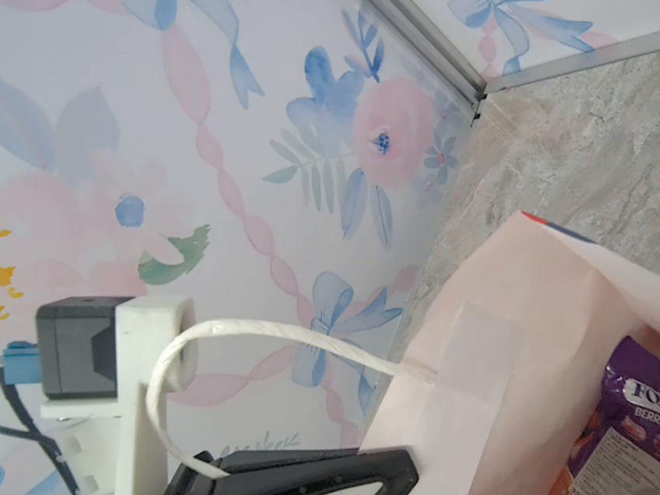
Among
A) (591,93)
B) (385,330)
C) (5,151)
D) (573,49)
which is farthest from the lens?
(385,330)

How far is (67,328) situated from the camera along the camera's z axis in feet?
0.615

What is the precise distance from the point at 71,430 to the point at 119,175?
1.346 feet

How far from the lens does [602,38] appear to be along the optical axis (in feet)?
1.953

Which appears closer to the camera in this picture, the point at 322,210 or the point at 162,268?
the point at 162,268

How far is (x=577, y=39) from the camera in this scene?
2.034ft

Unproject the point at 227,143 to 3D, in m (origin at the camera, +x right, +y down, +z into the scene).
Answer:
(-0.107, -0.103, 0.634)

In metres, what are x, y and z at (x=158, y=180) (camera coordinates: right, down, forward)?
(-0.170, -0.059, 0.596)

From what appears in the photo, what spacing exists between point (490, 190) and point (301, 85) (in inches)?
10.07

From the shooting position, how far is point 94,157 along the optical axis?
56.8 cm

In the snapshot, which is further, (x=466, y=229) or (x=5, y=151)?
(x=466, y=229)

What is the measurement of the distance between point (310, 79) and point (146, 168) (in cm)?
22.0

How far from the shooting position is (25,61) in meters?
0.544

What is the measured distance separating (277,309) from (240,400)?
111 millimetres

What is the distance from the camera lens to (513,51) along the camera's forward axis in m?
0.697

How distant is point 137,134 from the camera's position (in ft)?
1.930

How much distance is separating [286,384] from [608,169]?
1.451 ft

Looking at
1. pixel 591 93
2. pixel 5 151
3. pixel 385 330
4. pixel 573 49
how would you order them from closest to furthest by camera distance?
pixel 5 151 → pixel 591 93 → pixel 573 49 → pixel 385 330

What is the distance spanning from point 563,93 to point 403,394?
1.667 ft

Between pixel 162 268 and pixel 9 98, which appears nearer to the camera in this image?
pixel 9 98

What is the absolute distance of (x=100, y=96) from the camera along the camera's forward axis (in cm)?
57.2

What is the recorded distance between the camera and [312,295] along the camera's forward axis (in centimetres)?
68.7

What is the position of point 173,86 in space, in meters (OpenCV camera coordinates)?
(-0.154, -0.149, 0.607)
